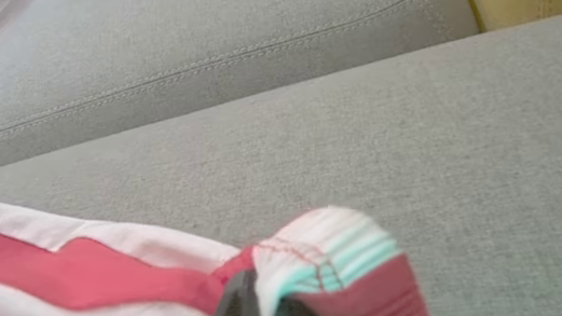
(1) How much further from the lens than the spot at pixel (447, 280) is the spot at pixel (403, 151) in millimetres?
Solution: 62
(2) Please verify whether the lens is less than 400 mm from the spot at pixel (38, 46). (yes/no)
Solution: no
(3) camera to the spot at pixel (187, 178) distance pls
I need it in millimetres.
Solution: 262
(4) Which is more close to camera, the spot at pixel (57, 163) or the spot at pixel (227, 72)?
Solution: spot at pixel (57, 163)
